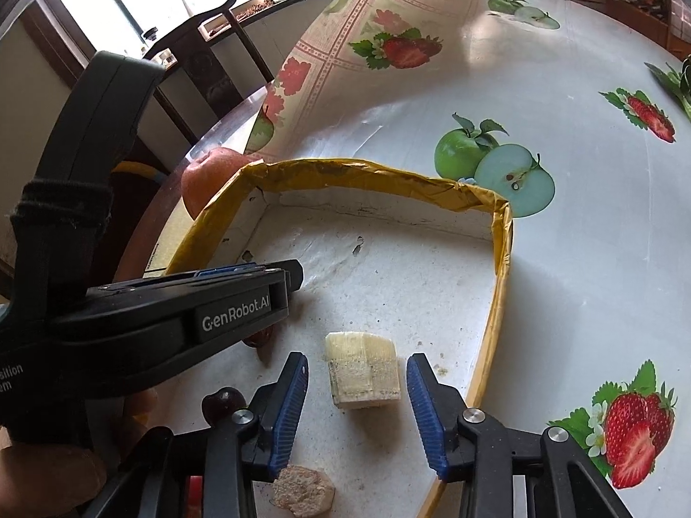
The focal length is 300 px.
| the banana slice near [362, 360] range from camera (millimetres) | 125 |
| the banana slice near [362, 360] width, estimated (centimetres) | 3.2 |
